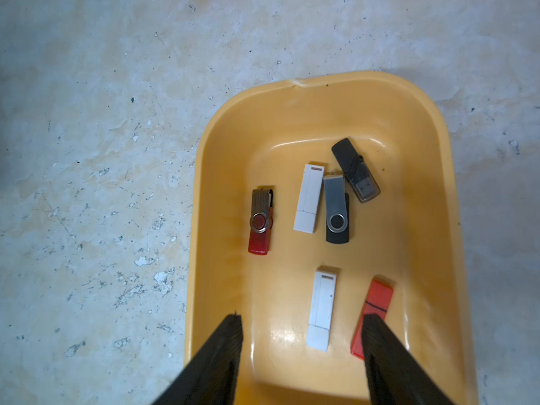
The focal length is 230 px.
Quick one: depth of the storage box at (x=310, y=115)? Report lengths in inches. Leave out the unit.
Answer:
7.0
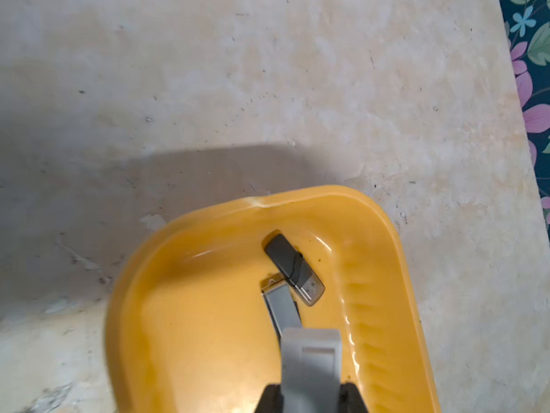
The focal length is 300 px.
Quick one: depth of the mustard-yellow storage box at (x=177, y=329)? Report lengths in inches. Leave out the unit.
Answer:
7.6
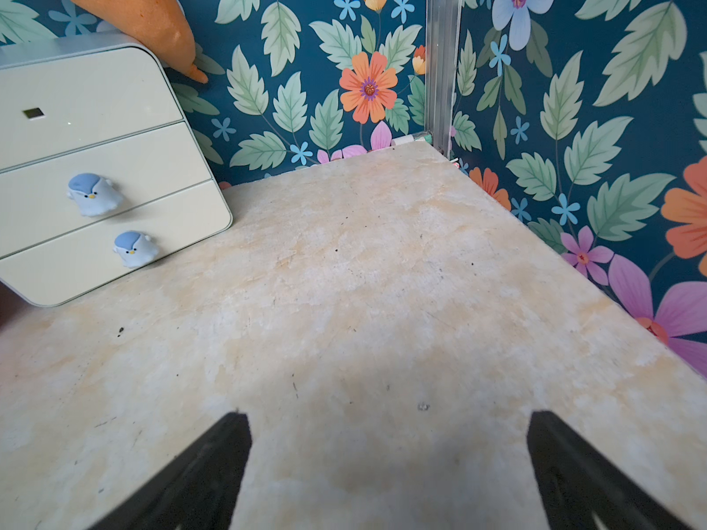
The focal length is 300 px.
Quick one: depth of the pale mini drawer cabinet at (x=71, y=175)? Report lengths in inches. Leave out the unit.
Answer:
10.3
